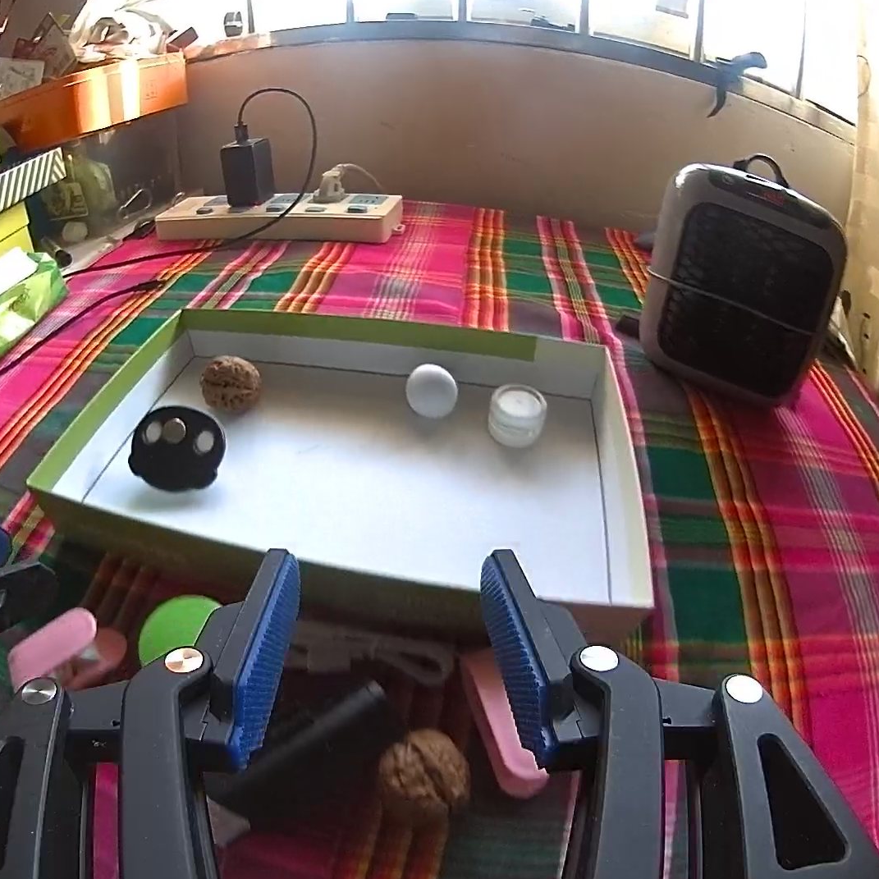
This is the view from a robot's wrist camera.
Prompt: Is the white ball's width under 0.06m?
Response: Yes

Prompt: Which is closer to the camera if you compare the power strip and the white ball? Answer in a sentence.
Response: Between the power strip and the white ball, the one closer to the camera is the white ball.

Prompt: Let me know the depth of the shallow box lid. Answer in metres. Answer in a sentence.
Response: From the viewpoint of this photo, the shallow box lid is 0.153m away.

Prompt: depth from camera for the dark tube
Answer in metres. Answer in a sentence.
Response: The distance between the lens and the dark tube is 0.118m.

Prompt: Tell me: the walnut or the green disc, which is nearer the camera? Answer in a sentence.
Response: Between the walnut and the green disc, the one more in the foreground is the green disc.

